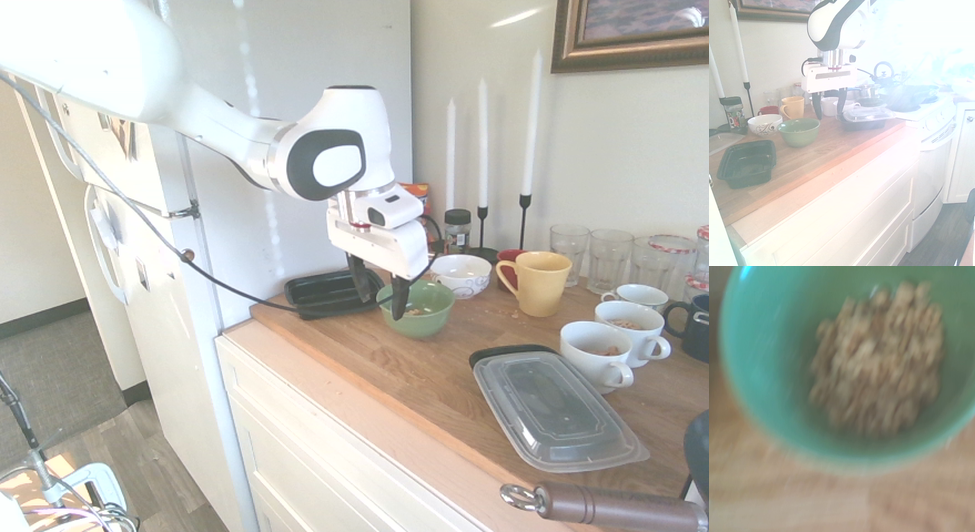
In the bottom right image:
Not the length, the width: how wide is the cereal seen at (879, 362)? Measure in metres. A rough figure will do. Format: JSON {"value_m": 0.08}
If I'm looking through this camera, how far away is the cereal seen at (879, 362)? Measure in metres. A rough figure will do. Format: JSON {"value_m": 0.25}
